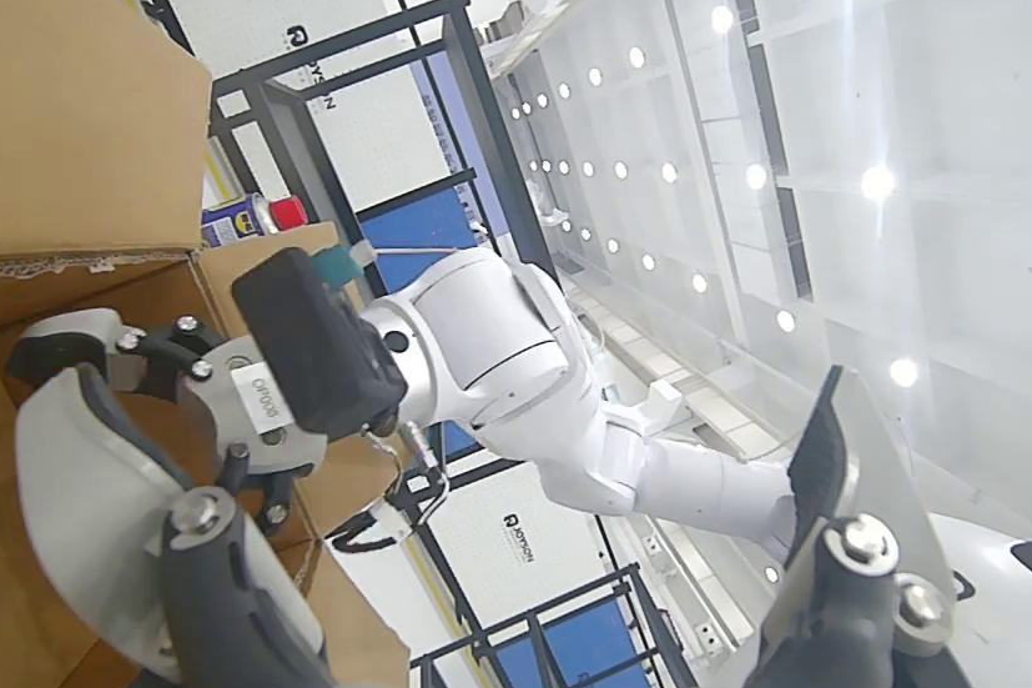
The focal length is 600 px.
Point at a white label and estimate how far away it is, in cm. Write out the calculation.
Position in the image: (263, 421)
Edge pixels: (246, 366), (276, 427)
Size in pixels = sqrt((276 - 246)**2 + (427 - 366)**2) = 68 px
True size ~ 3.3 cm
Distance = focal length * true size / size in pixels = 600 * 3.3 / 68 = 29.1 cm
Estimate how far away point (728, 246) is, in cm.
710.9
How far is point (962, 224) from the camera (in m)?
4.747
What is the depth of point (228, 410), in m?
0.275
